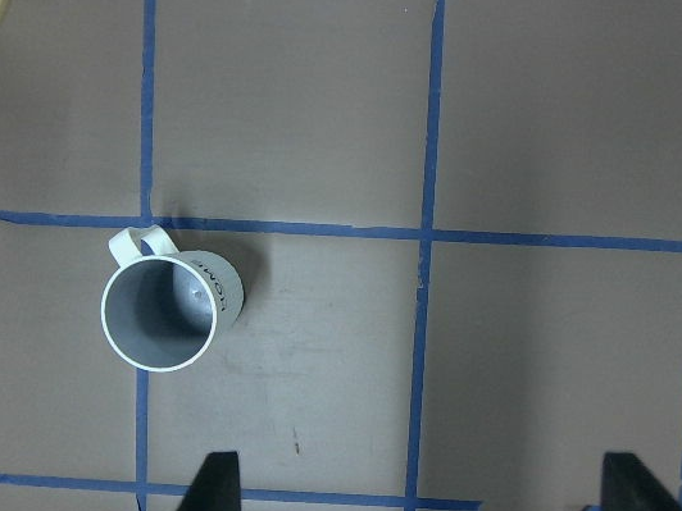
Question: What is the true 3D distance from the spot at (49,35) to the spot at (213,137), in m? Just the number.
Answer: 0.160

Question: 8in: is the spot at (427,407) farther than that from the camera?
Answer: Yes

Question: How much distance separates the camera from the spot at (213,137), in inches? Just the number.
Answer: 20.0

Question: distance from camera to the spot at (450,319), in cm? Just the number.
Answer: 50.8

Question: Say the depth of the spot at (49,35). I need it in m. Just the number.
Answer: 0.508

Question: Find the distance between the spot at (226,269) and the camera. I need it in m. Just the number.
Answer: 0.492

